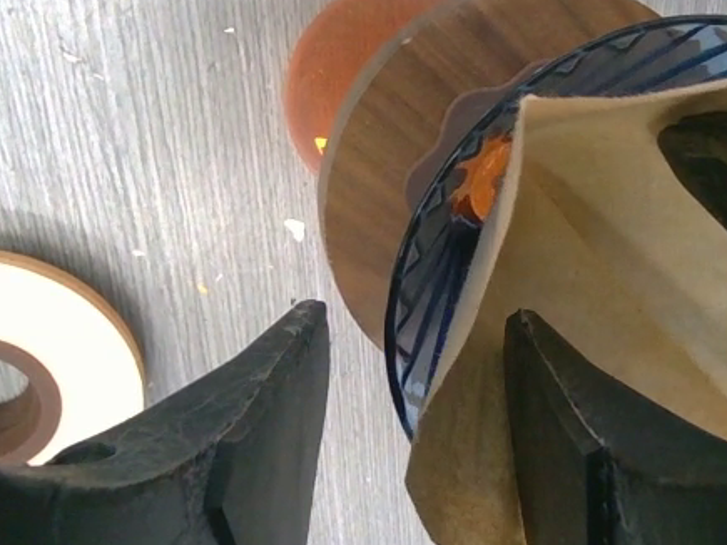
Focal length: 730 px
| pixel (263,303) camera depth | 31.6cm |
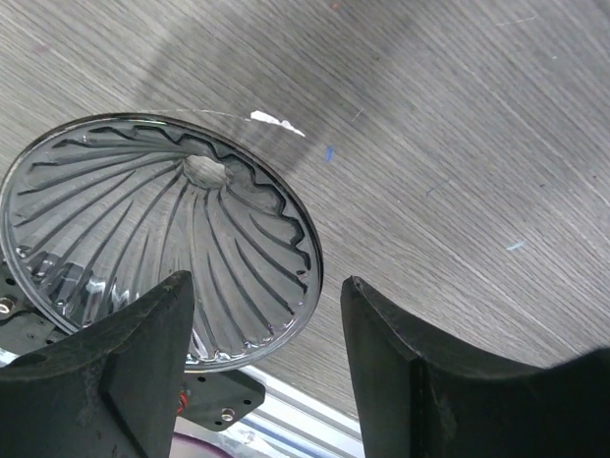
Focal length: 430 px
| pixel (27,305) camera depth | 26.4cm |
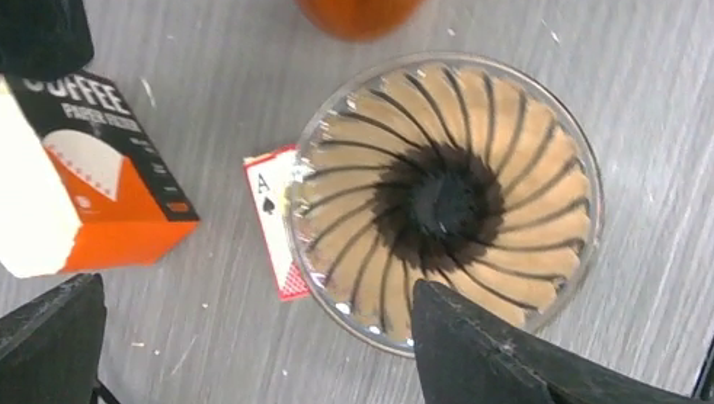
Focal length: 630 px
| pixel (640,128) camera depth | 35.5cm |
